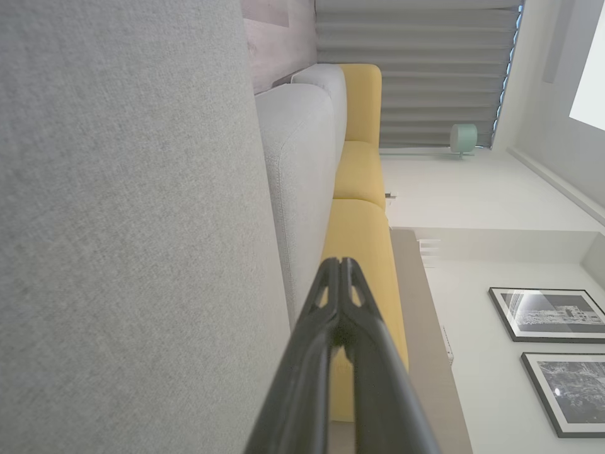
Give me the range from the camera to the surface at <23, 177>.
0.4 ft

The surface at <388, 309> is how far from the camera?
3.4 ft

please estimate depth for the surface at <468, 407>
4.0 ft

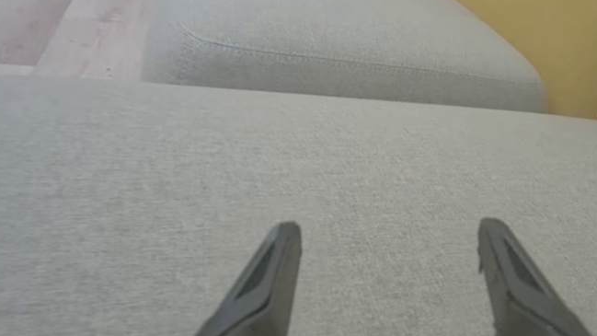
Give me the range from the camera to the surface at <442, 116>.
1.2 ft

The surface at <205, 126> is how far from the camera?
1.0 ft

please estimate depth for the surface at <146, 236>
0.7 ft

